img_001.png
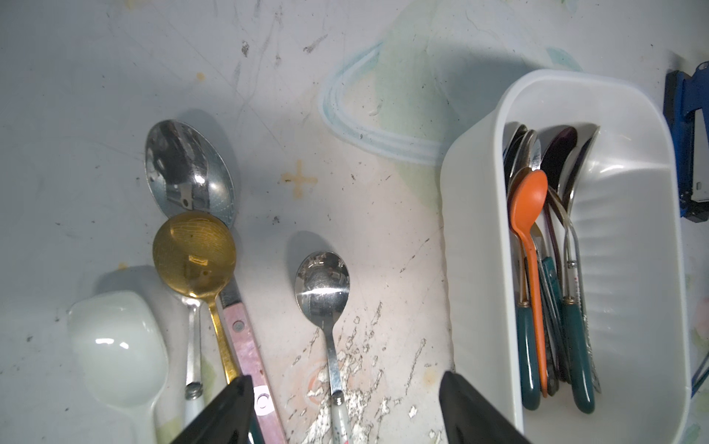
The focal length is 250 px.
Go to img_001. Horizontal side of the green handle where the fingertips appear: left
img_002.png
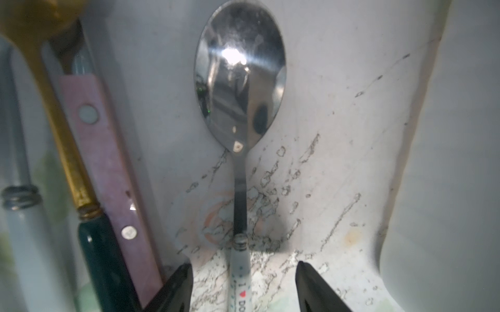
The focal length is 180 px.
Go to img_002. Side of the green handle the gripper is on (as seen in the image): right
